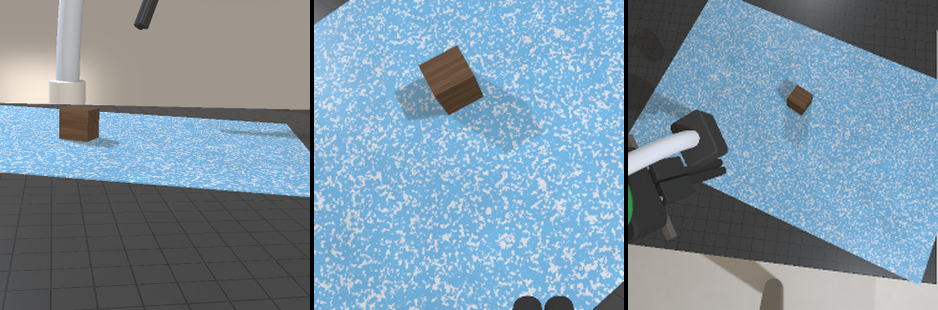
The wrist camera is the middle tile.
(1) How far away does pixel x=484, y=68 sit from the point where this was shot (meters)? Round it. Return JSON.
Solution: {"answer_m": 0.33}
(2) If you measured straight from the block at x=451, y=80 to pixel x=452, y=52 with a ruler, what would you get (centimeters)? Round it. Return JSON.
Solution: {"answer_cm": 3}
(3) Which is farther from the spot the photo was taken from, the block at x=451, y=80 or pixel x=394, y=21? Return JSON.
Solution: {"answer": "pixel x=394, y=21"}
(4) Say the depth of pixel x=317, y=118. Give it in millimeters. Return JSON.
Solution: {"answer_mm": 367}
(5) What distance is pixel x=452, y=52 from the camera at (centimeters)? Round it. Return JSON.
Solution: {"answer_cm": 30}
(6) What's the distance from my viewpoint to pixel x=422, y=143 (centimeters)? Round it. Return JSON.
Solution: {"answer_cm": 33}
